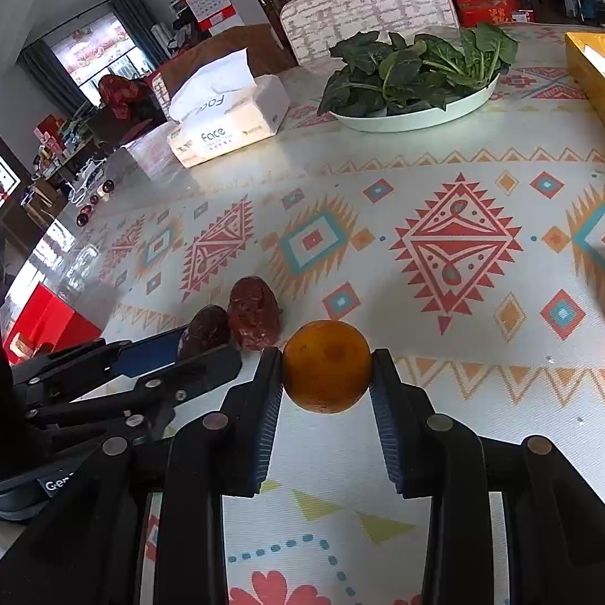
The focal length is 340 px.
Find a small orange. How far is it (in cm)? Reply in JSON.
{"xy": [326, 362], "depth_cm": 10.4}
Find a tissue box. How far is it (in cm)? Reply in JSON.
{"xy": [212, 129], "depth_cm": 35.1}
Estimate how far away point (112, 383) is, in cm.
21.5
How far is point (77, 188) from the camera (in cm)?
74.5
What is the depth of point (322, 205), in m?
0.240
